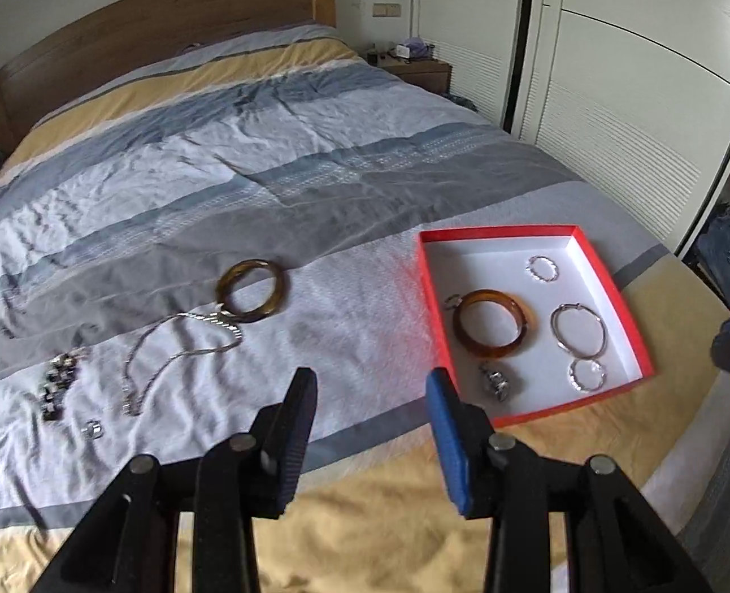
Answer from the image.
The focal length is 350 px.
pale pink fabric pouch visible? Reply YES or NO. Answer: NO.
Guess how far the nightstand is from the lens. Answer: Approximately 55.2 inches.
